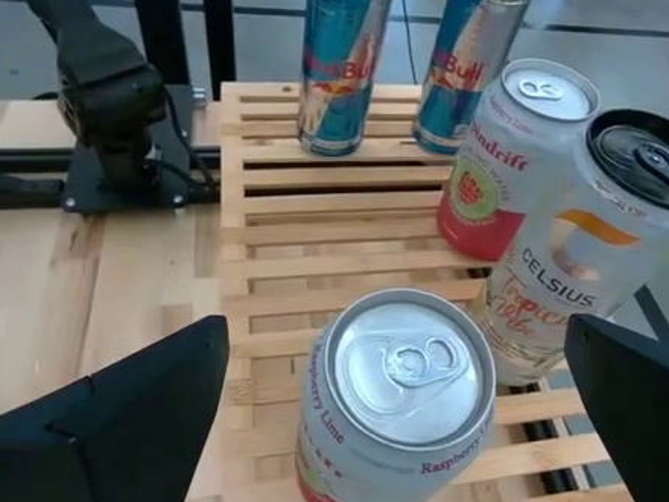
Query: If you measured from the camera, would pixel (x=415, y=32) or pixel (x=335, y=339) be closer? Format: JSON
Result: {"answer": "pixel (x=335, y=339)"}
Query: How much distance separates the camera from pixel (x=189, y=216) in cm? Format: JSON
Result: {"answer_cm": 55.1}
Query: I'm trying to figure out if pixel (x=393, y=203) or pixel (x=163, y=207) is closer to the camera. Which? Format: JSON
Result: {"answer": "pixel (x=393, y=203)"}
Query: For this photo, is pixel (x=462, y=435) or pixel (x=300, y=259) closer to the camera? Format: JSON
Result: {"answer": "pixel (x=462, y=435)"}
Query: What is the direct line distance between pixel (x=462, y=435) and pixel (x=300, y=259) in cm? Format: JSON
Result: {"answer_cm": 19.6}
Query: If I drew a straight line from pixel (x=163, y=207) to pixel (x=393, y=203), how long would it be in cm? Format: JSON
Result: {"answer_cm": 28.3}
